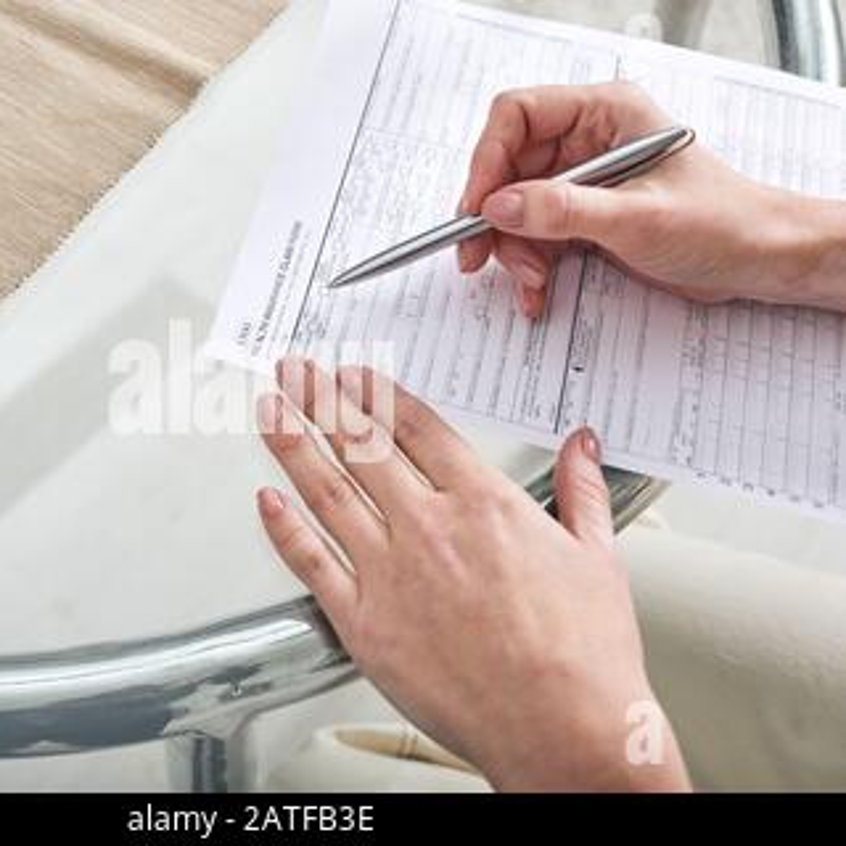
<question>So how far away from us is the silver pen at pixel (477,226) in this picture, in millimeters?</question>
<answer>653 mm</answer>
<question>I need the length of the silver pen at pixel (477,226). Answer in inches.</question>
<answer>5.3 in</answer>
